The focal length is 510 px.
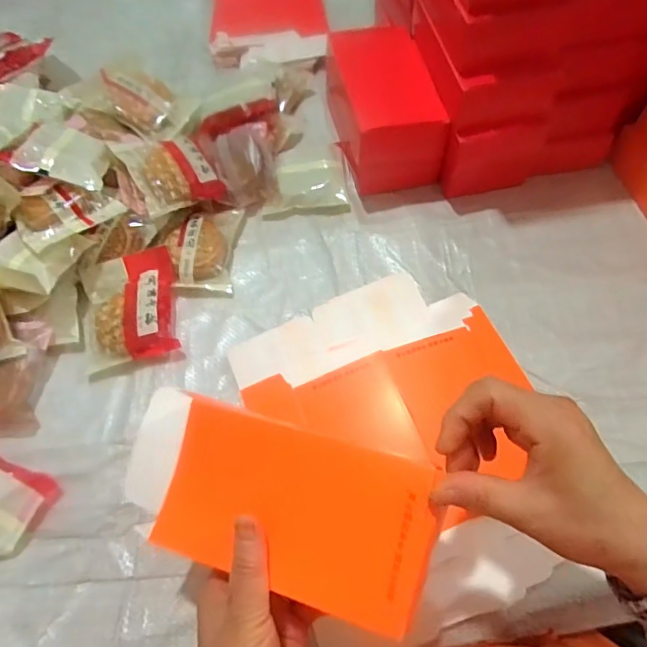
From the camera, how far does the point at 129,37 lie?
75.0cm

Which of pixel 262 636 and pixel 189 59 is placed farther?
pixel 189 59

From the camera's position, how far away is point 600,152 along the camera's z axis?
56.0 centimetres

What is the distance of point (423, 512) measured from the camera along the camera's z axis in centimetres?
28.0

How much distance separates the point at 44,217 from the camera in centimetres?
52.5

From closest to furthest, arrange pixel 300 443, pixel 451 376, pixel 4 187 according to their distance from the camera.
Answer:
pixel 300 443, pixel 451 376, pixel 4 187

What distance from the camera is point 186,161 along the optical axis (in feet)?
1.81

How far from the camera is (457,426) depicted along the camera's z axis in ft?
0.92

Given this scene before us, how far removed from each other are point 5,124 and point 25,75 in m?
0.13

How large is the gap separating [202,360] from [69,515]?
0.584 ft

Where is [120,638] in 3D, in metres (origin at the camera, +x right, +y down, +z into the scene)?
(-0.156, 0.242, 0.397)

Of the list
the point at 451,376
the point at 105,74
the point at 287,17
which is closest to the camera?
the point at 451,376

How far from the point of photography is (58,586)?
0.43 m

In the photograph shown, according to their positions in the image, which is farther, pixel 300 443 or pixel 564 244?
pixel 564 244

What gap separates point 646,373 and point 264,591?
1.326ft

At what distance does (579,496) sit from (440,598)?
18.1cm

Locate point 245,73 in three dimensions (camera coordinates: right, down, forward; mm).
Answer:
(-97, -312, 636)

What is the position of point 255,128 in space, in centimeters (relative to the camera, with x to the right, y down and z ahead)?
(-7.6, -21.8, 57.1)

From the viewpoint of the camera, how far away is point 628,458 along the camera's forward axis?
450mm

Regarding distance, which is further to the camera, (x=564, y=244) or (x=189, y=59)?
(x=189, y=59)

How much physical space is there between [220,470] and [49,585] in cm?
23.5

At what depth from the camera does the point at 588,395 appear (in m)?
0.47

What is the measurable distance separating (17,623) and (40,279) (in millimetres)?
288
